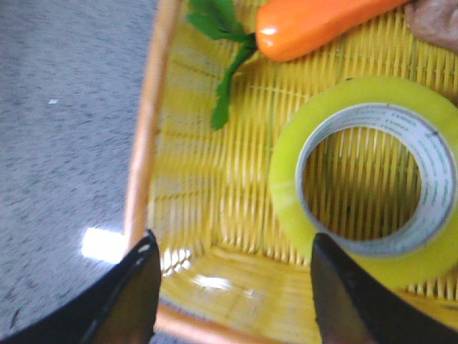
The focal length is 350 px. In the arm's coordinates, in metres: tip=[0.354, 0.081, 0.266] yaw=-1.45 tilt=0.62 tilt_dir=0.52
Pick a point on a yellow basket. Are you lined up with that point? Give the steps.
Yellow basket: pixel (234, 272)
Where the gripper would land if lowered straight down: (285, 246)
Gap right in the picture ≈ -0.031 m
Gap up in the picture ≈ -0.014 m
Picture right, in the arm's axes = (cos(yaw), sin(yaw)) = (cos(-1.45), sin(-1.45)) = (0.121, -0.993)
Picture up, in the arm's axes = (-sin(yaw), cos(yaw)) = (0.993, 0.121)
Move = gap right · picture right + gap up · picture up = -0.031 · (0.121, -0.993) + (-0.014) · (0.993, 0.121) = (-0.018, 0.029) m
Target = tip + move = (0.354, 0.081) + (-0.018, 0.029) = (0.336, 0.110) m
Distance to move = √((-0.018)² + 0.029²) = 0.034 m
Lined up (within 0.02 m)? 0.034 ≥ 0.02, so no
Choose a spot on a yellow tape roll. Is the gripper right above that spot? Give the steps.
Yellow tape roll: pixel (396, 107)
Where the gripper would land if lowered straight down: (285, 246)
Gap right in the picture ≈ 0.074 m
Gap up in the picture ≈ 0.077 m
Picture right, in the arm's axes = (cos(yaw), sin(yaw)) = (cos(-1.45), sin(-1.45)) = (0.121, -0.993)
Picture up, in the arm's axes = (-sin(yaw), cos(yaw)) = (0.993, 0.121)
Move = gap right · picture right + gap up · picture up = 0.074 · (0.121, -0.993) + 0.077 · (0.993, 0.121) = (0.085, -0.064) m
Target = tip + move = (0.354, 0.081) + (0.085, -0.064) = (0.439, 0.017) m
Distance to move = √(0.085² + (-0.064)²) = 0.106 m
Lined up (within 0.02 m)? 0.106 ≥ 0.02, so no
